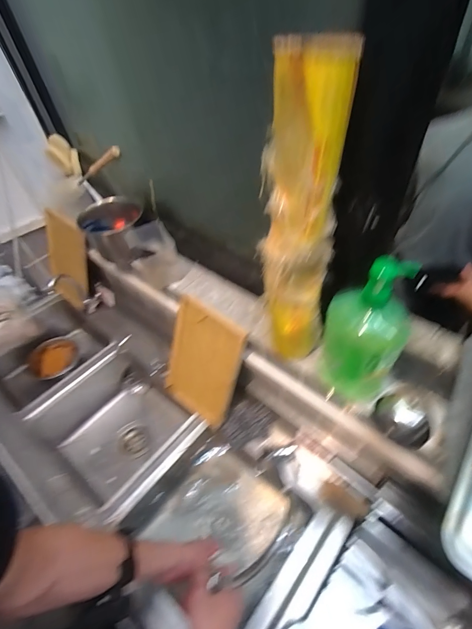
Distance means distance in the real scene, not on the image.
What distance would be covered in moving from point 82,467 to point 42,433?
0.495 ft

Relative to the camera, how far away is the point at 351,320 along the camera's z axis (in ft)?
1.474

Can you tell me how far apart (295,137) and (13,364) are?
125.1cm

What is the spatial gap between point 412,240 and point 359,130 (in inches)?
27.60

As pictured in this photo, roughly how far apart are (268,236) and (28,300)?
3.526ft

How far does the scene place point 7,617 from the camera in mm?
340

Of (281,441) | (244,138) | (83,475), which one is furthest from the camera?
(83,475)

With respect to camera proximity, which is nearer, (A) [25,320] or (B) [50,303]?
(A) [25,320]

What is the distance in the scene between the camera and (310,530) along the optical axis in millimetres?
620

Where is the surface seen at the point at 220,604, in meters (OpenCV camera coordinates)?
(-0.022, 0.418, 0.433)

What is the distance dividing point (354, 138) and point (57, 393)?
36.52 inches

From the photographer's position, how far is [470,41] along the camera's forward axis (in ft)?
5.162

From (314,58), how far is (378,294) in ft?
0.843

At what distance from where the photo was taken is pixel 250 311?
727mm

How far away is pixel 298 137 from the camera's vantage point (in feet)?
1.217

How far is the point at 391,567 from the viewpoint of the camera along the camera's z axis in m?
0.544

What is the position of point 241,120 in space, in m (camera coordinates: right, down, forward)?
(0.015, -0.355, 0.621)

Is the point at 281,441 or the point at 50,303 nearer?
the point at 281,441

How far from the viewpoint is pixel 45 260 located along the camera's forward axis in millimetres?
1165

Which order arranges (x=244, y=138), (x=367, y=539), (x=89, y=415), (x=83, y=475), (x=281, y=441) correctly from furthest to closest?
(x=89, y=415), (x=83, y=475), (x=281, y=441), (x=244, y=138), (x=367, y=539)

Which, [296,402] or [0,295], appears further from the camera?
[0,295]

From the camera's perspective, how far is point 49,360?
115.3cm

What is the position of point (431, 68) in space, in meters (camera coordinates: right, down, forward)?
(0.254, -0.315, 0.418)
